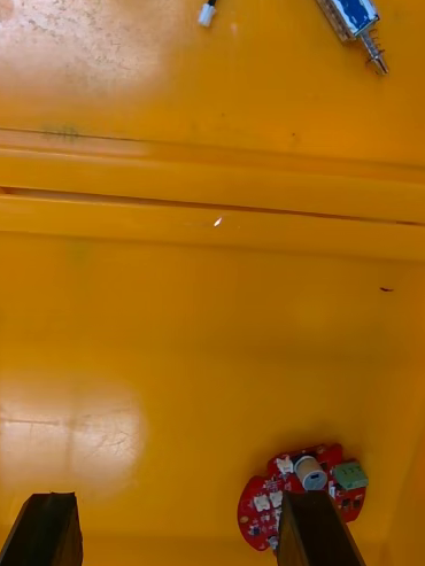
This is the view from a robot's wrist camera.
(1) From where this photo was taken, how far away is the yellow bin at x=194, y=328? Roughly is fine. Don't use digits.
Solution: twenty-seven centimetres
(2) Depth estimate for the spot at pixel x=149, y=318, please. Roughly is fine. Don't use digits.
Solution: twenty-six centimetres
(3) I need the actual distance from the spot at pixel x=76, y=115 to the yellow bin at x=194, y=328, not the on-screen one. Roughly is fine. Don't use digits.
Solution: thirteen centimetres
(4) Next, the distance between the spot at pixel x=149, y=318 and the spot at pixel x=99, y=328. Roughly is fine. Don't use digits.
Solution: three centimetres
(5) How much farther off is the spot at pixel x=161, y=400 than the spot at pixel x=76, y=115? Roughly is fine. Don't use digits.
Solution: six centimetres
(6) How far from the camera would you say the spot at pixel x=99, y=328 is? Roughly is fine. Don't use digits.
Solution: twenty-six centimetres
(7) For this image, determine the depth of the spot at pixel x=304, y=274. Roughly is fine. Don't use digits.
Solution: twenty-six centimetres
